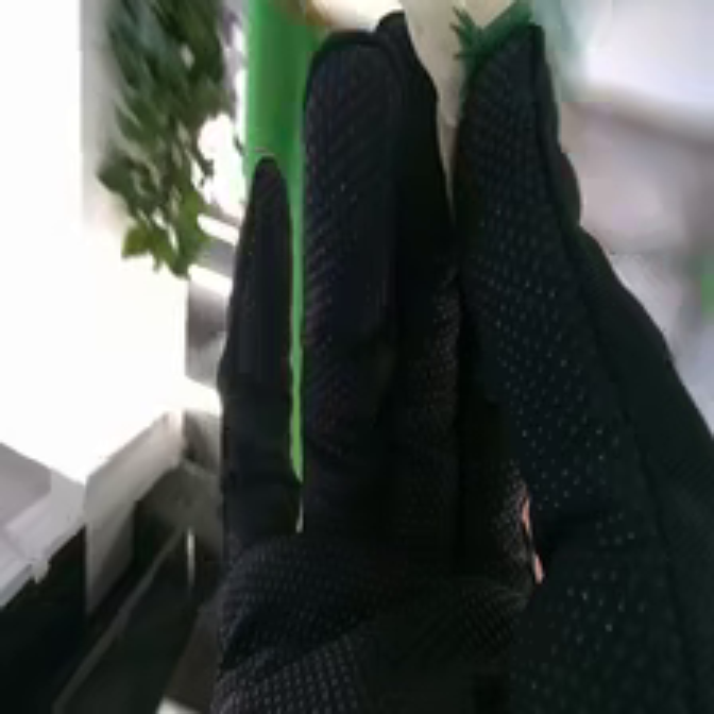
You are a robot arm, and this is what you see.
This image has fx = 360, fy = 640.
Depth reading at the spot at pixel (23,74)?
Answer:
6.9 ft
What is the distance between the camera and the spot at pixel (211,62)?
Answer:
7.3 ft
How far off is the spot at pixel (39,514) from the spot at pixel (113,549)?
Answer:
1.5 ft
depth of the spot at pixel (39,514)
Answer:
8.0 ft
